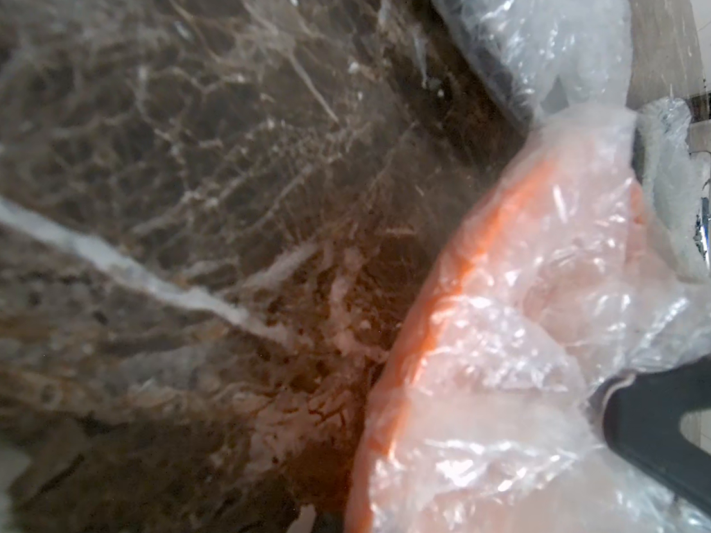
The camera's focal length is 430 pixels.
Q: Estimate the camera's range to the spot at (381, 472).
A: about 3.1 inches
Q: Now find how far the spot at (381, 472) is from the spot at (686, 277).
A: about 3.9 inches
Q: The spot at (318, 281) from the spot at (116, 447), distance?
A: about 2.0 inches
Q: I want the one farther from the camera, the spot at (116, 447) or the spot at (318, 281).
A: the spot at (318, 281)
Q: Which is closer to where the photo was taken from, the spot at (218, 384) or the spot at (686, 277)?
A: the spot at (218, 384)
